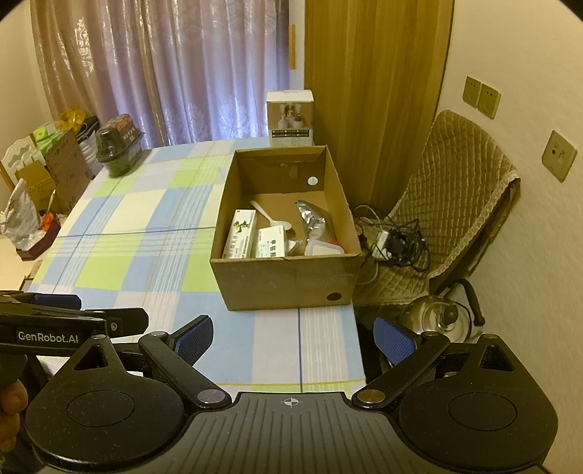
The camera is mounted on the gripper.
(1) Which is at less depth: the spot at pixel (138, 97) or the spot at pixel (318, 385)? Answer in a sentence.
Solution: It looks like the spot at pixel (318, 385) is nearer.
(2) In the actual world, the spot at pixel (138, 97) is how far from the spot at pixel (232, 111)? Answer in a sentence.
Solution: The distance is about 649 millimetres.
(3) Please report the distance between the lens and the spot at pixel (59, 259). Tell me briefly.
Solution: Estimated at 541 millimetres.
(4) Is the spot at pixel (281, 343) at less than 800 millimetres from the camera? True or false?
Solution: true
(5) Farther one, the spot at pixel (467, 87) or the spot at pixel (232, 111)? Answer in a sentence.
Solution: The spot at pixel (232, 111) is more distant.
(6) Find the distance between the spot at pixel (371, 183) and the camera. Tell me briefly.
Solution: 1086 millimetres from the camera.
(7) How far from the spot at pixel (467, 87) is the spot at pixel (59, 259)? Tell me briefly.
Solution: Around 1303 millimetres.
